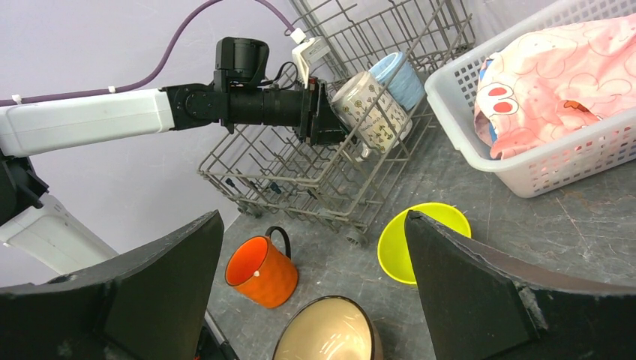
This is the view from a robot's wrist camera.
How far forward along the gripper's pointing direction does the thin white scratch at (586, 254) sit relative to the gripper's fingertips?
A. 0.014 m
B. 0.137 m
C. 0.030 m
D. 0.064 m
D.
How far does the hand have to reach forward to get level with the orange mug at (261, 273)?
A. 0.078 m
B. 0.054 m
C. 0.112 m
D. 0.037 m
C.
Checking alignment with the orange mug at (261, 273): does the arm go left or right?
A. left
B. right
A.
Is the gripper to the left of the thin white scratch at (586, 254) in the image?
A. No
B. Yes
B.
